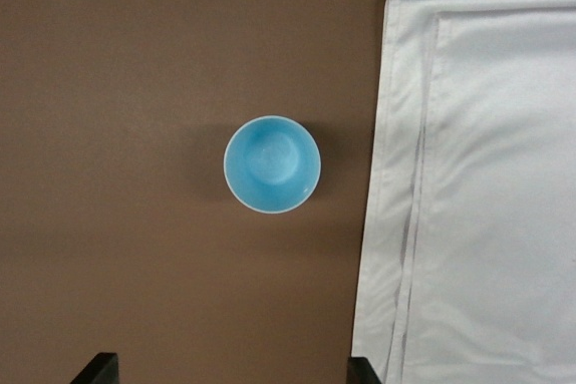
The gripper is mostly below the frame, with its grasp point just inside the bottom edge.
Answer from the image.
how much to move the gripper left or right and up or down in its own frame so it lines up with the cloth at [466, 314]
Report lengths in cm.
right: 23.3, down: 5.2
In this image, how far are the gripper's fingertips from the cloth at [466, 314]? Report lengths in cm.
34.3
